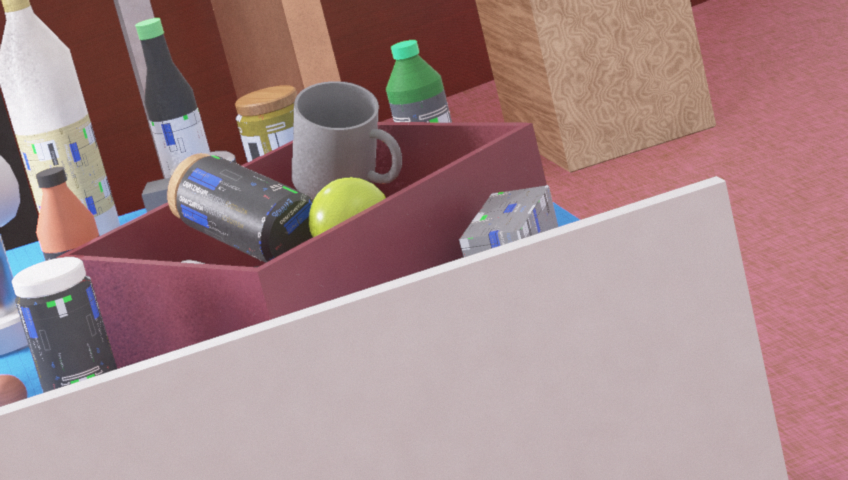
### What's the depth to the jar at 62,323?
About 7.3ft

### Camera-to-bottle at 51,112 range?
About 9.2ft

### The spot at 364,121 nearer to the lens than the spot at 707,360?
No

### Estimate the camera's range to the spot at 43,38.
About 9.1ft

### Need depth of the spot at 261,215 from the camera.
About 7.7ft

